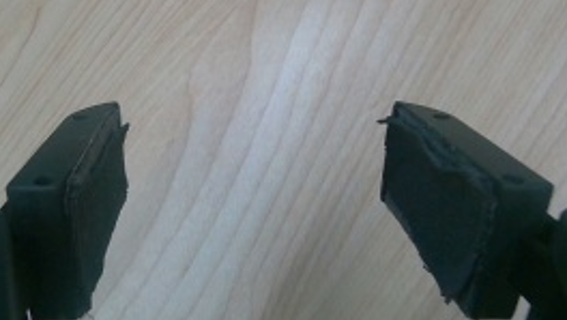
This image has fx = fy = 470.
> Camera distance of pixel (x=424, y=142)? In cm, please. Reply in plain English.
Around 9.7 cm.
> Camera distance of pixel (x=215, y=97)? In cm, please. Reply in plain English.
Around 17.8 cm.
> Camera distance of pixel (x=510, y=196)? In cm, please. Reply in plain English.
Around 7.8 cm.
> Camera distance of pixel (x=484, y=226)? In cm, please. Reply in plain English.
Around 8.1 cm.
> Camera distance of pixel (x=297, y=91)? In cm, please. Reply in plain English.
Around 17.2 cm.
> Camera distance of pixel (x=372, y=157)? In cm, please. Reply in plain English.
Around 15.9 cm.
